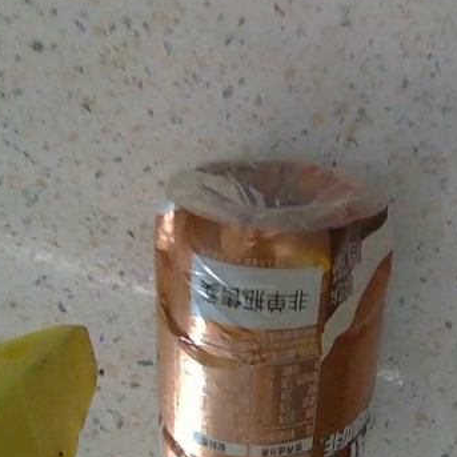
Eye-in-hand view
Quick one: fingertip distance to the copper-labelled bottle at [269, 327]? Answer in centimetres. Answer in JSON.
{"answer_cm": 1.7}
